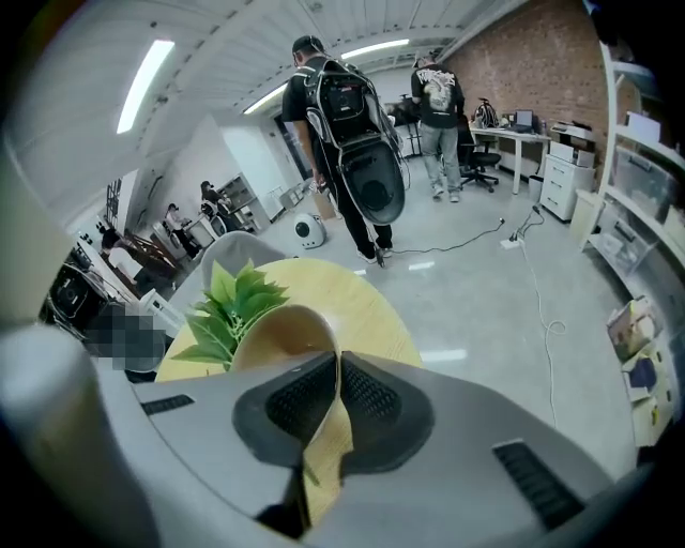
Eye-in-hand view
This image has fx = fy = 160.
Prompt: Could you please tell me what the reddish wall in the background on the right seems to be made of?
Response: It seems to be made of brick.

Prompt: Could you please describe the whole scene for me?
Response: This is a wide, fisheye view of a bright indoor workspace with people standing and sitting around the room. A gripper is in the foreground by a round, light-coloured tabletop with green leaves beside a brown, rounded object. Desks, shelves and cables on the floor can be seen further back.

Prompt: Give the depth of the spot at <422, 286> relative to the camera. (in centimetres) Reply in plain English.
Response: About 107 centimetres.

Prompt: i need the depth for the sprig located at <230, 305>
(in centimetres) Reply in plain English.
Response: The camera is 21 centimetres from the sprig located at <230, 305>.

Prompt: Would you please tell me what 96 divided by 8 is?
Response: It is 12.

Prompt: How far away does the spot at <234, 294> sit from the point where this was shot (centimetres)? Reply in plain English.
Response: The camera is 22 centimetres from the spot at <234, 294>.

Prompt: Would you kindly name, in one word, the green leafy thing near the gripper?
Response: Plant

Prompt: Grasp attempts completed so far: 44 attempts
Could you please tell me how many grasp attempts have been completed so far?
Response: So far, 44 attempts have been completed.

